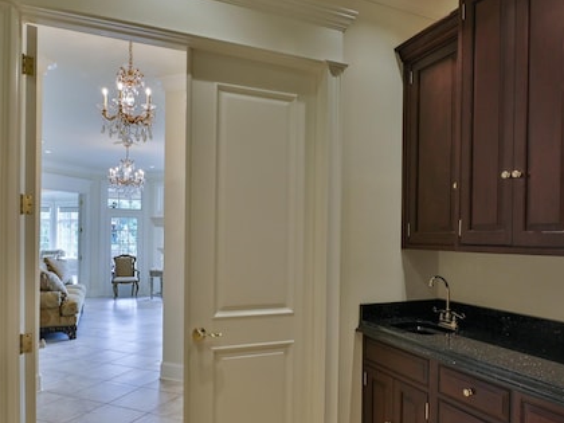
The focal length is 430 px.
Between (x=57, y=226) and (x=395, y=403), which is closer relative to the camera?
(x=395, y=403)

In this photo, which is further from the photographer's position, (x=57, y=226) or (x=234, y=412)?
(x=57, y=226)

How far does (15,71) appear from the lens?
1.92 meters

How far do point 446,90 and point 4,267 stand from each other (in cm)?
235

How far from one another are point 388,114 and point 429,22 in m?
0.70

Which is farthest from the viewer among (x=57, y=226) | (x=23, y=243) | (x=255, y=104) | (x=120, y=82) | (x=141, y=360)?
(x=57, y=226)

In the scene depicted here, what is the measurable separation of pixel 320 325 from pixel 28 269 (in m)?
1.51

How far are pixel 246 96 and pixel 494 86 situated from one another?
124 centimetres

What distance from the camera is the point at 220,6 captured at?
2252mm

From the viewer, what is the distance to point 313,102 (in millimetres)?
2553

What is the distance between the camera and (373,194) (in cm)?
260

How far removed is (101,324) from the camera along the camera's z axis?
22.7 ft

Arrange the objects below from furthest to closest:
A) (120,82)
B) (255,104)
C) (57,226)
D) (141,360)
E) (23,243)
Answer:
(57,226), (141,360), (120,82), (255,104), (23,243)

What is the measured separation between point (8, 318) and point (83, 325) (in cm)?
546

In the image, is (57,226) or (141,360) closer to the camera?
(141,360)

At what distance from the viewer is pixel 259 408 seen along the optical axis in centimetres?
235

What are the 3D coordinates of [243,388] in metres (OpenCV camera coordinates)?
(-0.21, 0.98, 2.31)

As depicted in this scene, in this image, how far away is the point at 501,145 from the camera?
1.94m

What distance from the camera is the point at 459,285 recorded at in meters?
2.63

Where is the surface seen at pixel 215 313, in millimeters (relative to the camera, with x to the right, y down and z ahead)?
(-353, 547, 2278)

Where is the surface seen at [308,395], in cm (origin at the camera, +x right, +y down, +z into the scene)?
(15, 108, 245)

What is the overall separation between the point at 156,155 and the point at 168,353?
489 centimetres

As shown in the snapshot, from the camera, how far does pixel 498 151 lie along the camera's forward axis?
6.42 feet
